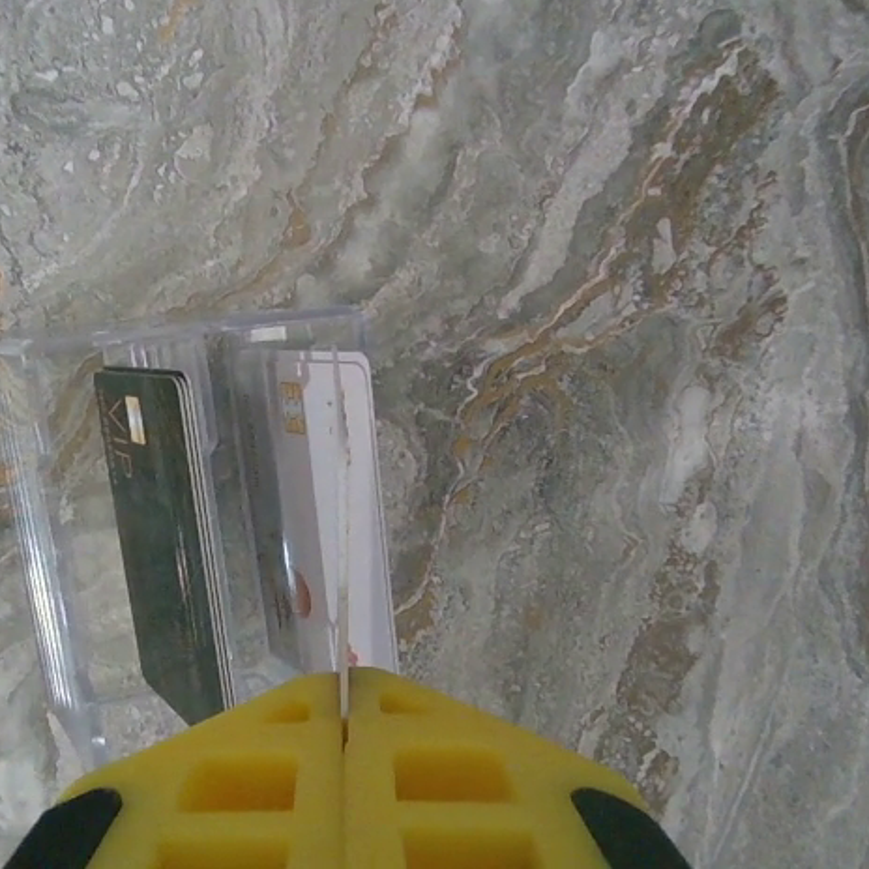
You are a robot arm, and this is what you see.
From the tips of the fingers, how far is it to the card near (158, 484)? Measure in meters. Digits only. 0.082
